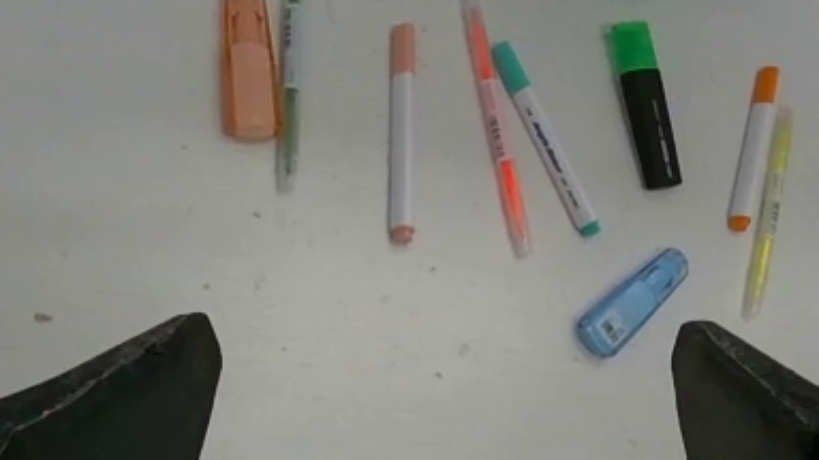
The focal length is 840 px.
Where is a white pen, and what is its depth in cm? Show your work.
Location: (514, 73)
Edge pixels: (498, 46), (592, 233)
Span in the image = √((592 − 498)² + (233 − 46)²) = 209 px
True span ≈ 12.1 cm
Distance from the camera = focal length × true span / span in the image = 840 × 12.1 / 209 = 48.6 cm
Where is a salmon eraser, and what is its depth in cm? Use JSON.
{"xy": [246, 39], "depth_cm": 42.2}
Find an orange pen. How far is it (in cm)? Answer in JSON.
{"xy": [480, 50], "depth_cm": 48.3}
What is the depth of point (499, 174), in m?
0.471
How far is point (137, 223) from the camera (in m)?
0.393
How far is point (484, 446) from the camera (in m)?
0.435
